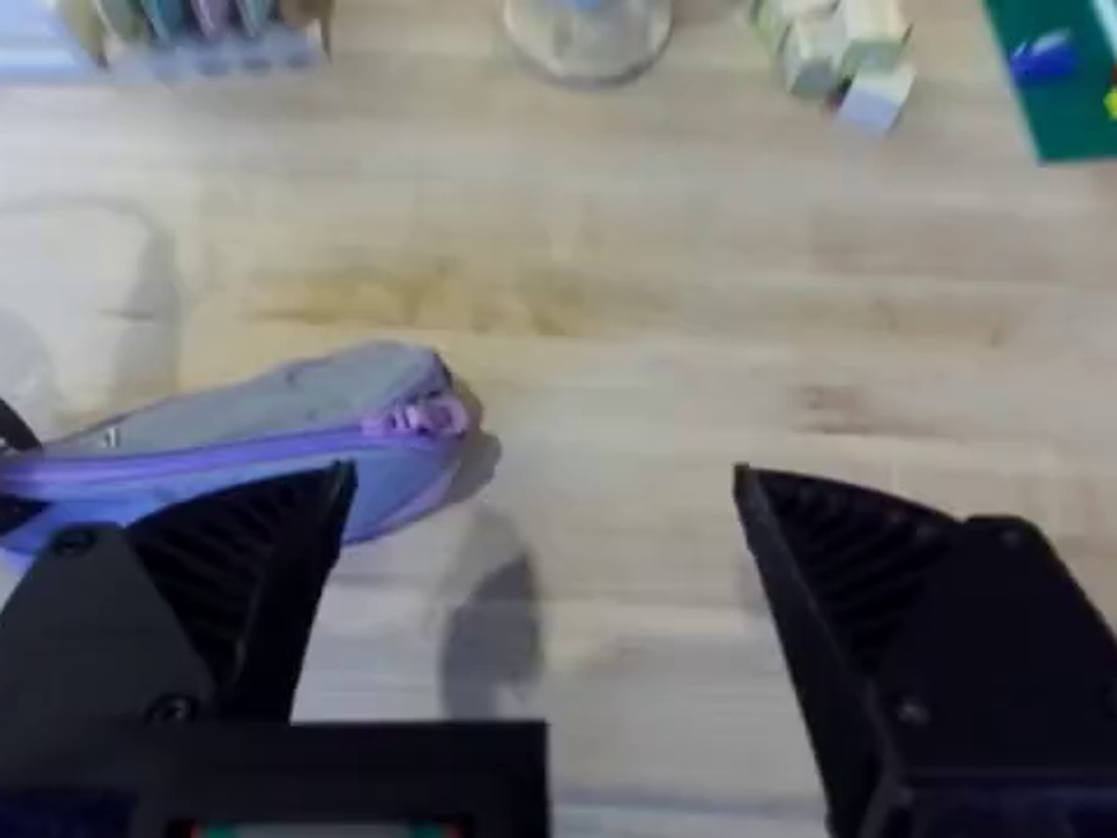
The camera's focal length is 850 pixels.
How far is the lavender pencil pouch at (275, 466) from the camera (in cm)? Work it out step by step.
Real span ≈ 20.3 cm
Edge pixels: (7, 548), (464, 409)
Span in the image = √((464 − 7)² + (548 − 409)²) = 478 px
Depth = focal length × real span ÷ span in the image = 850 × 20.3 ÷ 478 = 36.1 cm
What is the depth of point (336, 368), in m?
0.36
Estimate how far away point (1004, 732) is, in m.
0.10
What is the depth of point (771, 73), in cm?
50.6
